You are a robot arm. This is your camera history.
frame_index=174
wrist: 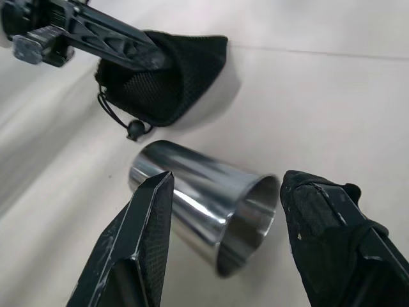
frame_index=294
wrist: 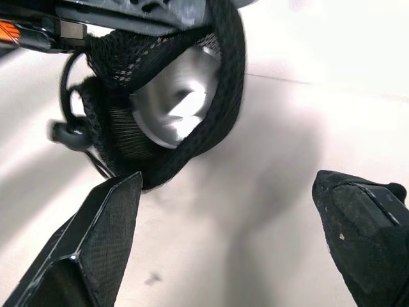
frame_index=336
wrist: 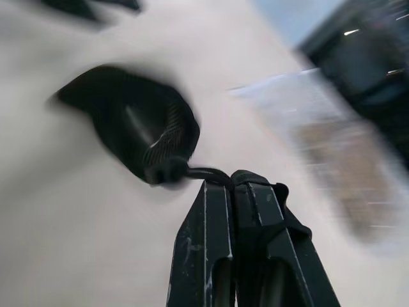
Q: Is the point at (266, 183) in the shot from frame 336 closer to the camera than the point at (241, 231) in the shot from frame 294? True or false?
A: True.
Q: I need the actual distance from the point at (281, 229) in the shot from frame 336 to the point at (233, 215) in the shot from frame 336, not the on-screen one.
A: ~14 mm.
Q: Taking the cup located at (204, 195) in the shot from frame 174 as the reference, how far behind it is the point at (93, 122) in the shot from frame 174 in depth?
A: ~146 mm.
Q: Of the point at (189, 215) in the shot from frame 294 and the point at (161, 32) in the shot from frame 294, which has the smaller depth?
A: The point at (161, 32) in the shot from frame 294.
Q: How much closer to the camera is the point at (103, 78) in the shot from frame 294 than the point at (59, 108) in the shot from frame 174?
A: 186 mm.
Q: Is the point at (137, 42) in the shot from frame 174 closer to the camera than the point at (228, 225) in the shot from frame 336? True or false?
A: False.
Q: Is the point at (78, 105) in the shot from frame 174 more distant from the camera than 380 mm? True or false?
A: False.
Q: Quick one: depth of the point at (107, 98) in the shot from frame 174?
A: ~245 mm.
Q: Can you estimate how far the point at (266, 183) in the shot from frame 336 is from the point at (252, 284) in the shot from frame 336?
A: ~31 mm.
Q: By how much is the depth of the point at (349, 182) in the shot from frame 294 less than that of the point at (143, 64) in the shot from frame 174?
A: 118 mm.
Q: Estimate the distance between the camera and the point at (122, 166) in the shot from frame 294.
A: ~123 mm.
